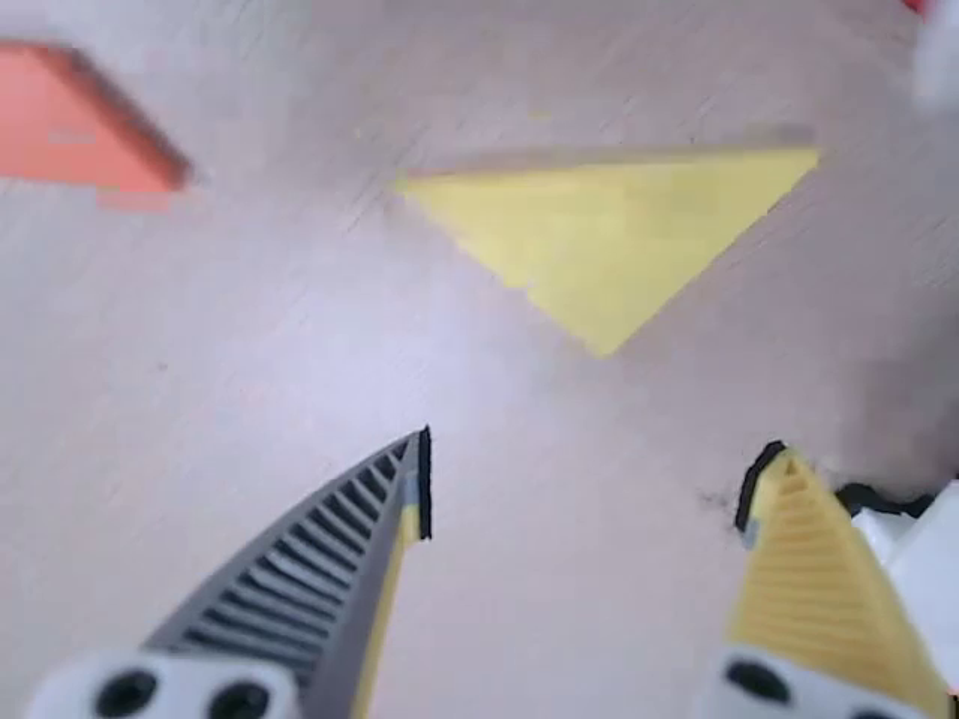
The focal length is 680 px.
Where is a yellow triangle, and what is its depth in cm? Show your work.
Pixel: (615, 231)
Edges: (607, 150), (611, 352)
Span in pixels = √((611 − 607)² + (352 − 150)²) = 202 px
Actual span ≈ 5.1 cm
Distance from the camera = focal length × actual span / span in pixels = 680 × 5.1 / 202 = 17.2 cm
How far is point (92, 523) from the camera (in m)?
0.183
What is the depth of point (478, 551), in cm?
20.4
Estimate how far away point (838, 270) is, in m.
0.175
